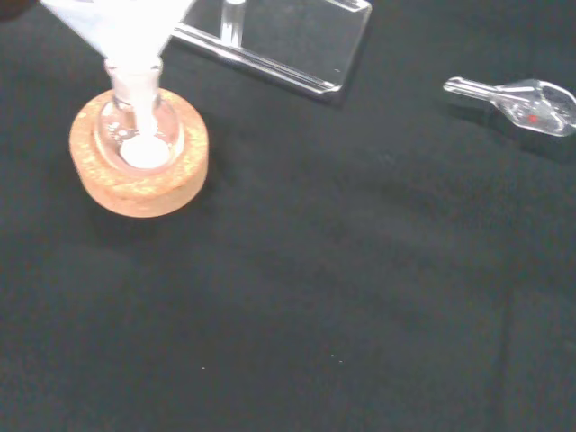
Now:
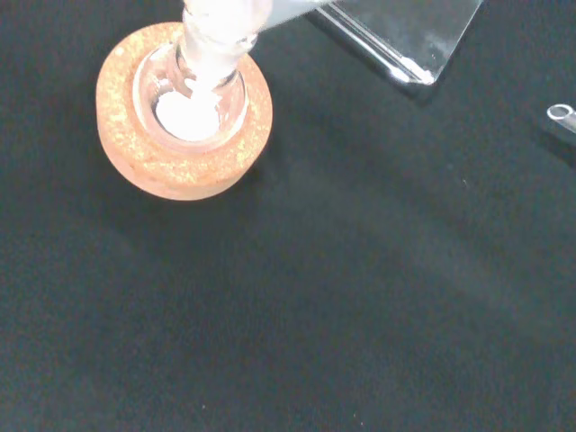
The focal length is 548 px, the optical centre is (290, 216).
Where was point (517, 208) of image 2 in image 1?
[439, 167]
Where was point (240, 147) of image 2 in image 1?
[185, 161]
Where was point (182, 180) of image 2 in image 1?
[145, 193]
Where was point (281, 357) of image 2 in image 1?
[261, 320]
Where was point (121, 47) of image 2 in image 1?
[83, 112]
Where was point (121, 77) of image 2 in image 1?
[86, 132]
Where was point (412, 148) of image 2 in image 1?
[336, 140]
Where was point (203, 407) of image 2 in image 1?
[204, 370]
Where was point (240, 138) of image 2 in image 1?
[184, 155]
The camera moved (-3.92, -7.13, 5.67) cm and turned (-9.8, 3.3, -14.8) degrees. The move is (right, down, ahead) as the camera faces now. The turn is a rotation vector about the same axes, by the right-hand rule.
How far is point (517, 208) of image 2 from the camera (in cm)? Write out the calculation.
Same point in image 1: (439, 167)
Lens distortion: small
Corrected for the turn = (439, 167) rotated by (9.8, -3.3, 14.8) degrees = (429, 109)
Disparity in y = 109 − 208 = -99 px
Pixels from centre = 109 − 216 = -107 px
Depth = (focal length × move down − pixels from centre × move ahead) / disparity = (548 × (-7.13) − (-107) × 5.67) / (-99) = (-3907.24 − (-606.69)) / (-99) = -3300.55 / (-99) = 33.3 cm
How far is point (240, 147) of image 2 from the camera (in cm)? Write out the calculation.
Same point in image 1: (185, 161)
Lens distortion: small
Corrected for the turn = (185, 161) rotated by (9.8, -3.3, 14.8) degrees = (179, 33)
Disparity in y = 33 − 147 = -114 px
Pixels from centre = 33 − 216 = -183 px
Depth = (focal length × move down − pixels from centre × move ahead) / disparity = (548 × (-7.13) − (-183) × 5.67) / (-114) = (-3907.24 − (-1037.61)) / (-114) = -2869.63 / (-114) = 25.2 cm
